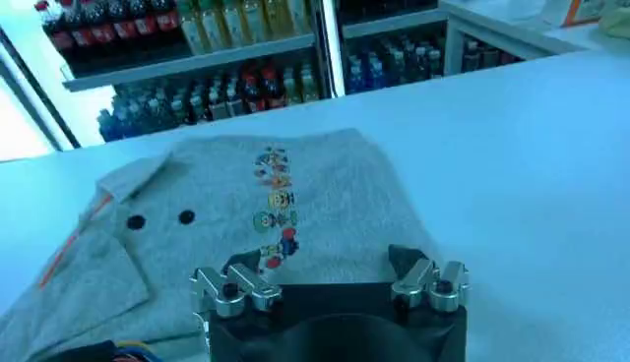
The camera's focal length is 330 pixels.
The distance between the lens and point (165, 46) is 47 inches.
